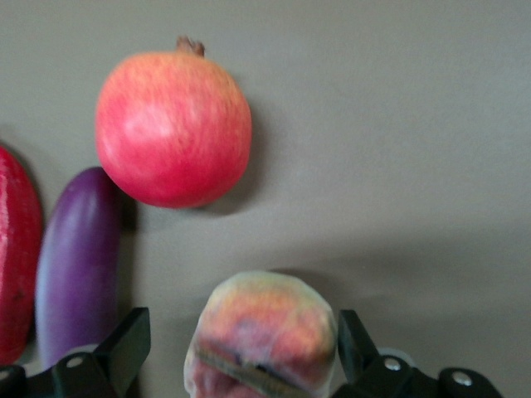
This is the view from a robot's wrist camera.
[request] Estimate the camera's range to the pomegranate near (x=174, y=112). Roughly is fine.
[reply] 5 inches
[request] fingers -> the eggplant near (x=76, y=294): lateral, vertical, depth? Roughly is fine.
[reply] Left: 4 inches, up: 0 inches, forward: 0 inches
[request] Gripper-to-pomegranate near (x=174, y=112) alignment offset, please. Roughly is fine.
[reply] Left: 1 inch, up: 4 inches
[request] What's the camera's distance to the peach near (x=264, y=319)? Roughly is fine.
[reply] 5 inches
